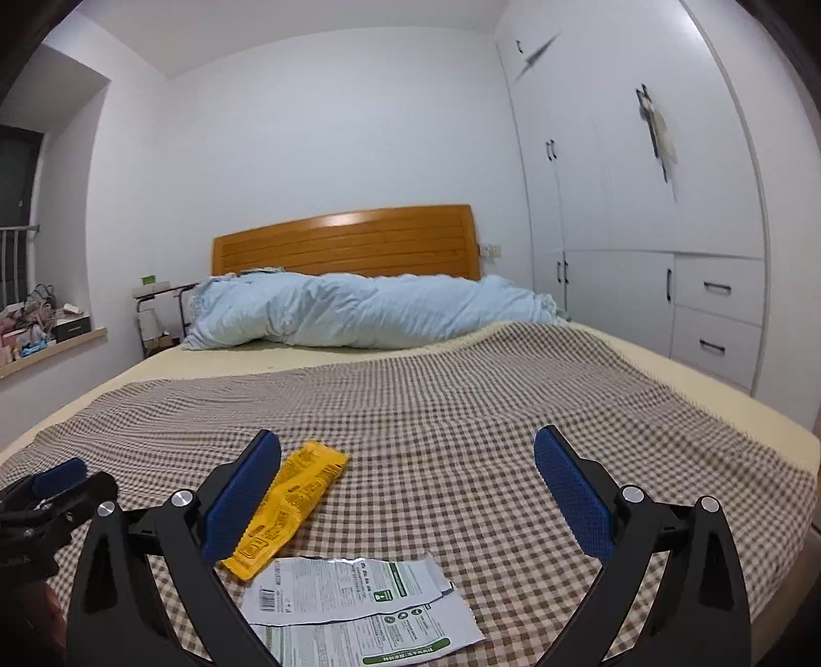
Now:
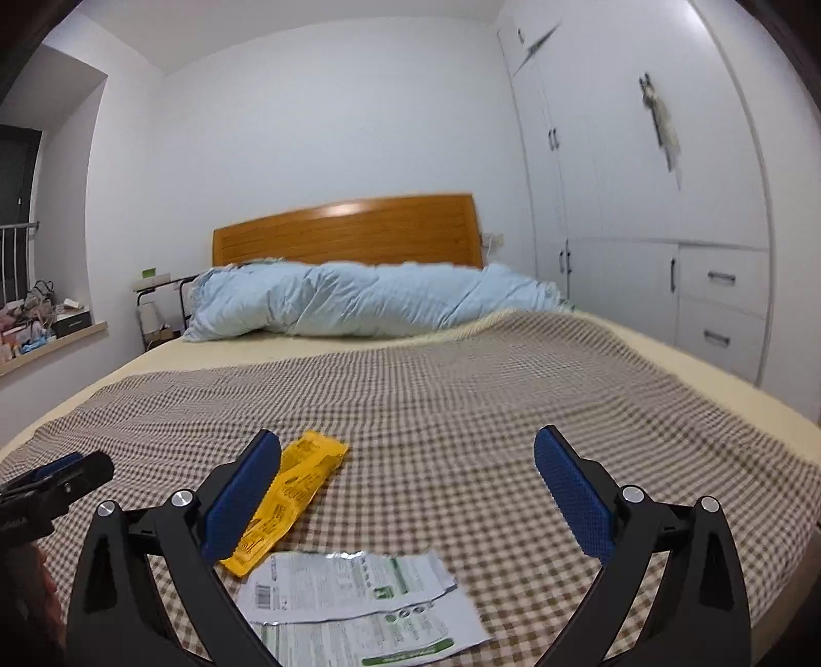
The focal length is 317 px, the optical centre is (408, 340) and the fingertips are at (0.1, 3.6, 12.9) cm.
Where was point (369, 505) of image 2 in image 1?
[368, 513]
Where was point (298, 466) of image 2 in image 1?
[300, 475]
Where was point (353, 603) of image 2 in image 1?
[354, 606]
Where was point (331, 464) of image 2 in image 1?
[331, 473]
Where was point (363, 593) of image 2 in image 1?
[363, 596]
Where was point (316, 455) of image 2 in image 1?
[317, 464]
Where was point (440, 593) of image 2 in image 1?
[437, 596]
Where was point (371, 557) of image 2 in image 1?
[371, 562]
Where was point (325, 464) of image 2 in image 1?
[326, 473]
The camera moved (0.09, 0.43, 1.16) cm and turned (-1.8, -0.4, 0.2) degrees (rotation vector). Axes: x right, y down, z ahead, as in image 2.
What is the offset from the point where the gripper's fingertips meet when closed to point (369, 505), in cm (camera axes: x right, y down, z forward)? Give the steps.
In image 1: (368, 513)
Lens distortion: too large to triangulate
Estimated depth ~ 28.4 cm
Right of the camera ~ -3.9 cm
Down from the camera ~ 16.5 cm
From the fingertips = (right, down, depth) - fingertips = (-3.9, 16.5, 28.4) - (0.1, 3.6, 12.9) = (-4.0, 12.9, 15.5) cm
Between the fingers? no
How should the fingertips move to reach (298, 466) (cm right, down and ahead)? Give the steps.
In image 1: (300, 475)
Lens distortion: too large to triangulate
Estimated depth ~ 31.5 cm
Right of the camera ~ -12.1 cm
Down from the camera ~ 14.0 cm
From the fingertips = (right, down, depth) - fingertips = (-12.1, 14.0, 31.5) - (0.1, 3.6, 12.9) = (-12.2, 10.4, 18.6) cm
Between the fingers? no
